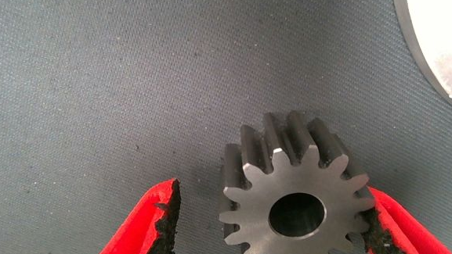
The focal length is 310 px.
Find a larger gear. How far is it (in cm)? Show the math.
Location: (282, 212)
Edges: (223, 187), (372, 197)
Apparent span = sqrt((372 - 223)^2 + (197 - 187)^2) = 149 px
Physical span: about 4.0 cm
Depth = focal length * physical span / apparent span = 310 * 4.0 / 149 = 8.3 cm
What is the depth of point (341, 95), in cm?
9.8
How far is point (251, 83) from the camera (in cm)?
9.6
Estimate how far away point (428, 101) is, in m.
0.100
